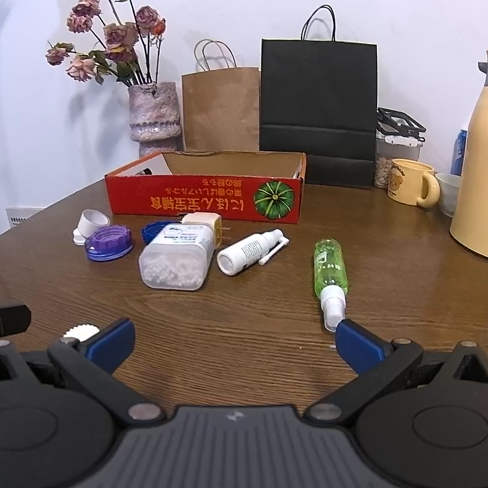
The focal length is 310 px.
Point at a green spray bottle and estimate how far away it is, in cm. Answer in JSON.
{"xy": [330, 281], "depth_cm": 26.9}
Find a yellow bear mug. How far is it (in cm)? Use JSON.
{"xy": [413, 184], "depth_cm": 51.6}
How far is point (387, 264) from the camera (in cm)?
34.1
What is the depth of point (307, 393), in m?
0.193
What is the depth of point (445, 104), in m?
0.575
